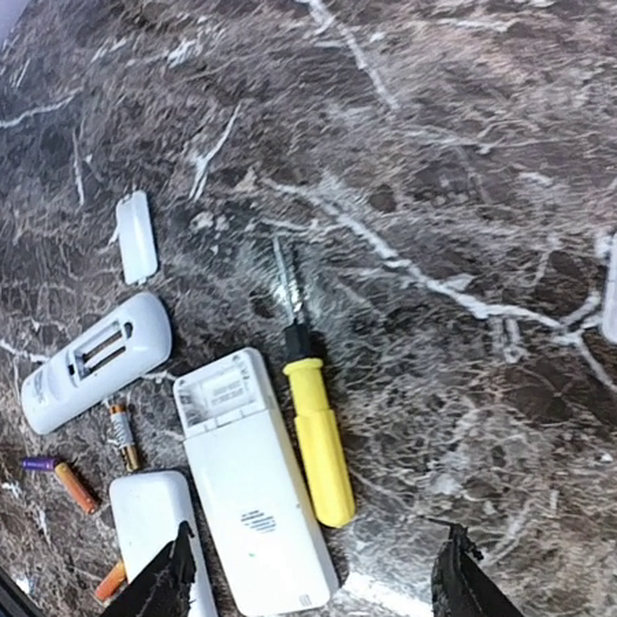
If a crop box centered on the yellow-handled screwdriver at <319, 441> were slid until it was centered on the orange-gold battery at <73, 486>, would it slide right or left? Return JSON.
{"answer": "left"}
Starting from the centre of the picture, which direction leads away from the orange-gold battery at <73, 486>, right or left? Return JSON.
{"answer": "right"}
